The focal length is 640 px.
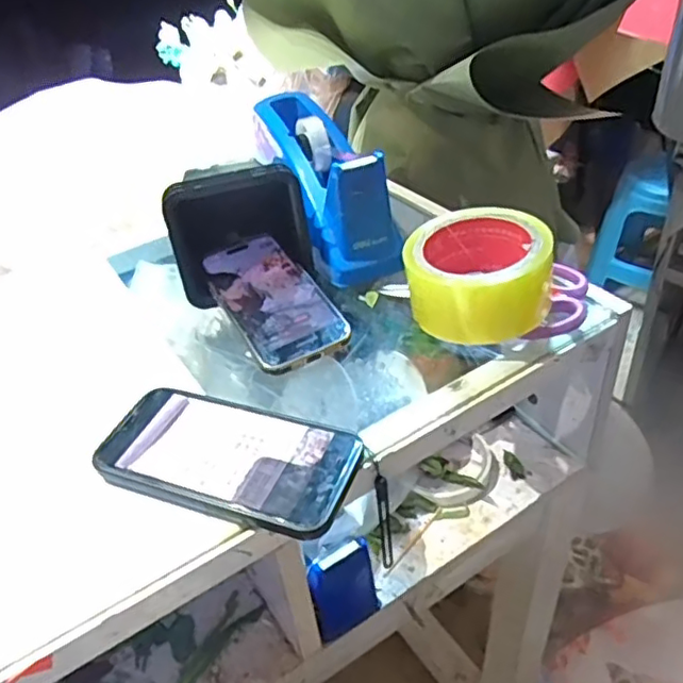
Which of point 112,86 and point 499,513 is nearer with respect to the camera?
point 499,513

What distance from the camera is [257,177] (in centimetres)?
49.4

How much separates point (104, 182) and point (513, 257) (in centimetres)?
75.7

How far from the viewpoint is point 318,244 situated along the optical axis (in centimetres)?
55.3

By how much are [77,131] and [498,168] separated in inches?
26.78

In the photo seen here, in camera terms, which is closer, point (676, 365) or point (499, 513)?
point (499, 513)

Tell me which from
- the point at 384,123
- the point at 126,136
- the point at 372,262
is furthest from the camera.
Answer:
the point at 126,136

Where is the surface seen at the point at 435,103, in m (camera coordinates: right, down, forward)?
(0.109, -0.274, 0.743)

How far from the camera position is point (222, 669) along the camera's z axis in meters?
0.47

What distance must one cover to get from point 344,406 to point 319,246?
0.14 meters

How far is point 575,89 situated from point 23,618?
1.46m

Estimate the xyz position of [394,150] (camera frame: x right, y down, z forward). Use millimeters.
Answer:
(66, -239, 806)

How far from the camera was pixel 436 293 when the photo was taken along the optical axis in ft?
1.44

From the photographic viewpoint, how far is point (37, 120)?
100.5cm

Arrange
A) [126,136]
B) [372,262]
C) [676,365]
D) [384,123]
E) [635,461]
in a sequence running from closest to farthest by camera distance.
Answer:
[372,262]
[635,461]
[384,123]
[676,365]
[126,136]

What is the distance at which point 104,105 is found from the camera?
1081 mm

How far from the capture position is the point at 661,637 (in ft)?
2.99

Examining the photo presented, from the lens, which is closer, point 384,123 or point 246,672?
point 246,672

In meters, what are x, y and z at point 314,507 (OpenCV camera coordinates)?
(-0.015, 0.092, 0.357)

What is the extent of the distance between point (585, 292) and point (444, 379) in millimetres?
138

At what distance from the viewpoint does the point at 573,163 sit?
219.2 centimetres

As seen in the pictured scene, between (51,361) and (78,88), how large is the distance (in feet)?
2.33

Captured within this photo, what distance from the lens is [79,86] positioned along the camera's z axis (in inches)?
42.60
